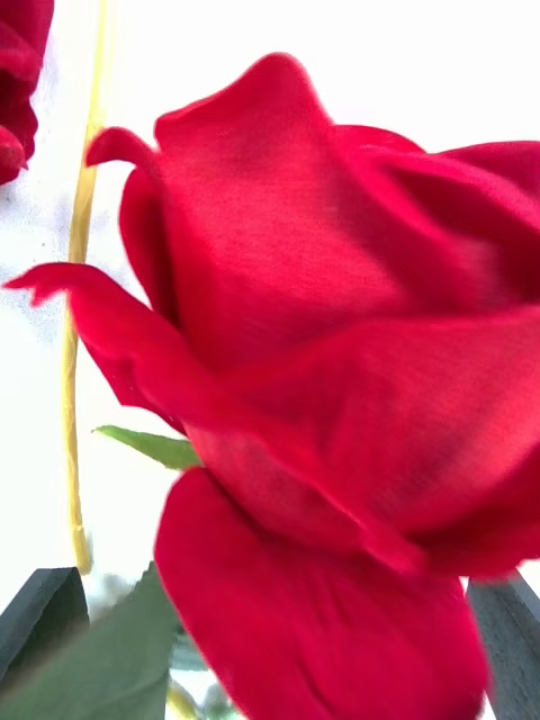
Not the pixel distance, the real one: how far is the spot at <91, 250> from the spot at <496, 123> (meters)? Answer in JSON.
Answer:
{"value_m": 0.090}
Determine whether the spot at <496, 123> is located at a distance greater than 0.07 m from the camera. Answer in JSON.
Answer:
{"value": true}
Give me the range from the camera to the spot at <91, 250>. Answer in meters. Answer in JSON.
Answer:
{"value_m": 0.099}
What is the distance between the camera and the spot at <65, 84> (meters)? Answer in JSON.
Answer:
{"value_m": 0.094}
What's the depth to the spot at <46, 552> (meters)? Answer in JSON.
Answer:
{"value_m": 0.111}
